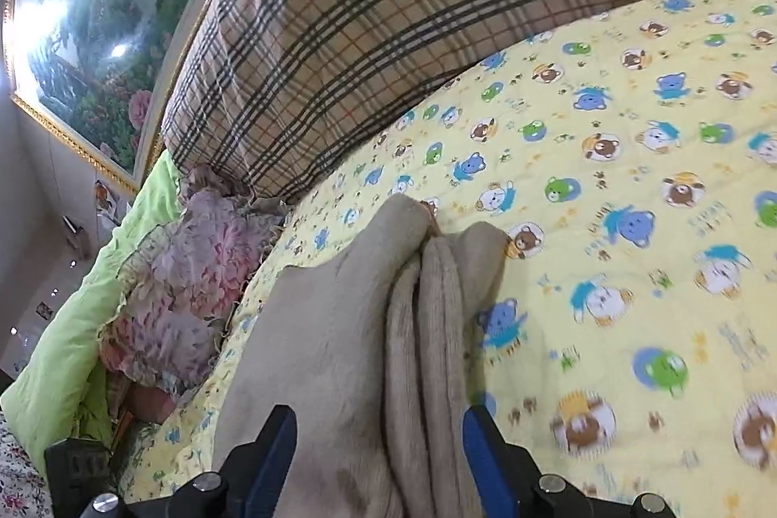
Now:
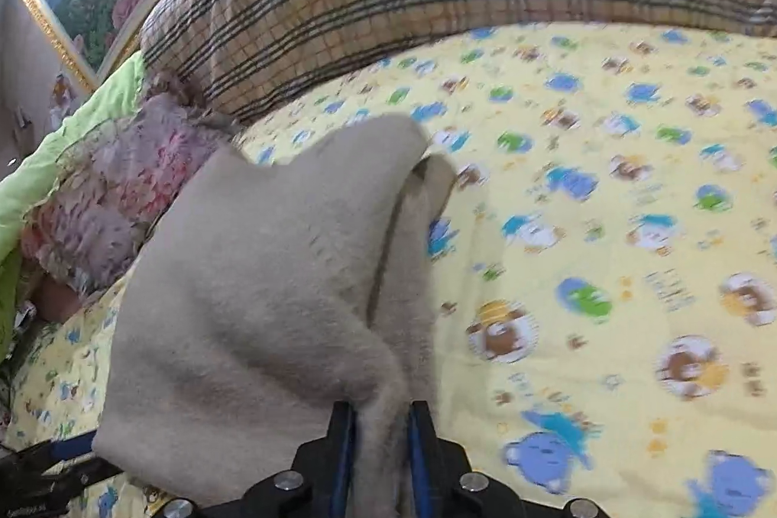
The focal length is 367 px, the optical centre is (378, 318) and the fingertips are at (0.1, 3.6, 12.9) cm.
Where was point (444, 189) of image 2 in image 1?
[494, 264]
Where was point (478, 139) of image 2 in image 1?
[525, 193]
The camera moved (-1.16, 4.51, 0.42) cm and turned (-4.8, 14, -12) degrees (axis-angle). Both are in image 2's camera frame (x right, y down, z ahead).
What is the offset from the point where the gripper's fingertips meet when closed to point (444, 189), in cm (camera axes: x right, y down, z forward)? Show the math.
Match in image 1: (494, 264)
Lens distortion: too large to triangulate
Estimated depth: about 23.6 cm
Right of the camera: about 4.5 cm
Down from the camera: about -8.8 cm
Offset = (right, down, depth) - fingertips = (4.5, -8.8, 23.6) - (0.1, 3.6, 12.9) = (4.4, -12.4, 10.7) cm
Between the fingers? no
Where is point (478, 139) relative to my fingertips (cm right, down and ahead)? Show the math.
Match in image 1: (525, 193)
Lens distortion: too large to triangulate
Estimated depth: about 26.0 cm
Right of the camera: about 8.0 cm
Down from the camera: about -14.3 cm
Offset = (right, down, depth) - fingertips = (8.0, -14.3, 26.0) - (0.1, 3.6, 12.9) = (7.9, -17.9, 13.1) cm
Between the fingers? no
